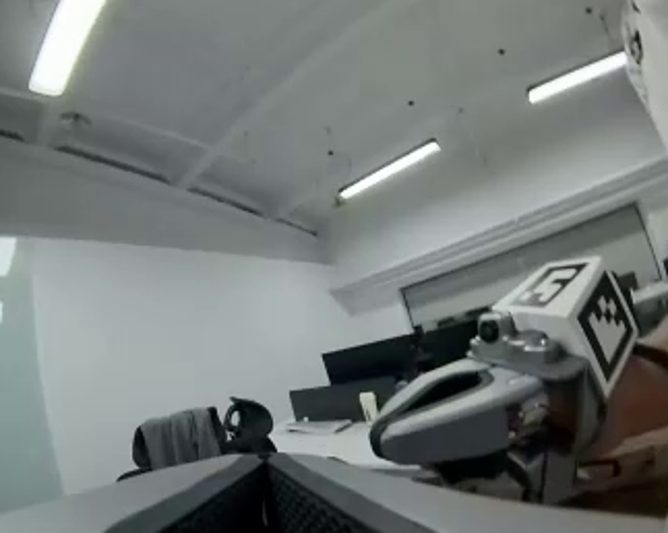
Which would the camera see as farther away: the spot at x=340, y=275 or the spot at x=189, y=65? the spot at x=340, y=275
Kindly provide the distance between the spot at x=263, y=298 and the spot at x=340, y=275. Answer in metres. 2.06 m
Depth check: which is nearer the camera, the spot at x=441, y=358 or the spot at x=183, y=354? the spot at x=441, y=358
Say the depth of the spot at x=187, y=319. Answer in metres. 2.75 m
Depth to the spot at x=263, y=298, please. Answer in metres. 3.80 m
How much distance separates the camera from the spot at x=406, y=93, in metres? 3.47 m
